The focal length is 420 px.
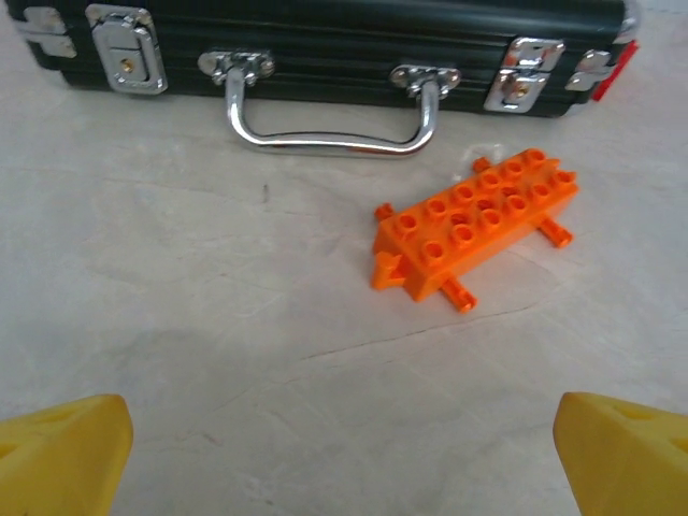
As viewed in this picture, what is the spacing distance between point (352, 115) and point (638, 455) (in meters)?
0.205

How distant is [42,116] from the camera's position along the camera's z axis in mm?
212

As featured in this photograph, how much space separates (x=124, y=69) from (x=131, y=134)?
32 millimetres

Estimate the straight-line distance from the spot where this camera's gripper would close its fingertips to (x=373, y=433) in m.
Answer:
0.057

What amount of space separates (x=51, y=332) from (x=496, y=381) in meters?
0.164

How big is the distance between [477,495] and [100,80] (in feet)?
0.816

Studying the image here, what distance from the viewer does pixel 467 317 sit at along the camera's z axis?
0.171m

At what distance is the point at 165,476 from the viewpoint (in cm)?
12.9

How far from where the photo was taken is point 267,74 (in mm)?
209

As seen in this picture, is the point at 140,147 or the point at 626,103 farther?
the point at 626,103

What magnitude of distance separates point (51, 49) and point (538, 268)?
0.250 metres

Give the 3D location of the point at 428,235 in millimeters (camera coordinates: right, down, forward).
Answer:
(36, -9, 169)

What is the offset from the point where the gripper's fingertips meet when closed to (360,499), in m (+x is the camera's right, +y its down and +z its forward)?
(0.006, 0.040, 0.038)

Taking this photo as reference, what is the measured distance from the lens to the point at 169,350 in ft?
0.498

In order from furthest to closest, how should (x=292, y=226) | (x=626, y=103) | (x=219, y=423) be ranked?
(x=626, y=103), (x=292, y=226), (x=219, y=423)

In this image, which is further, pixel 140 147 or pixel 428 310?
pixel 140 147

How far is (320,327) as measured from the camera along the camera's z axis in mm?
163

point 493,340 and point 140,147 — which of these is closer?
point 493,340

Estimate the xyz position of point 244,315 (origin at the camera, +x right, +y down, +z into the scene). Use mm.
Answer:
(-36, 22, 162)

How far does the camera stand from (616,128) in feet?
0.838

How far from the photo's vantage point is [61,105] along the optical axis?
21.7cm

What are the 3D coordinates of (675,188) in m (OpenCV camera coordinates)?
(0.186, -0.039, 0.230)

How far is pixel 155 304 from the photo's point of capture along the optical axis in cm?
16.1

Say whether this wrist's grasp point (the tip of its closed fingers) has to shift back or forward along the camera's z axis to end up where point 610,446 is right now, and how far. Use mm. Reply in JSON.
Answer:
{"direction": "back", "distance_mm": 17}

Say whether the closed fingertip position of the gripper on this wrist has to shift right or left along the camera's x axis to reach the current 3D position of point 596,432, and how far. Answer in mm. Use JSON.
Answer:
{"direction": "right", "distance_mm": 49}

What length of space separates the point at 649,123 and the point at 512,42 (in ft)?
0.424

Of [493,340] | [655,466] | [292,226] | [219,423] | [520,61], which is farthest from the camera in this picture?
[520,61]
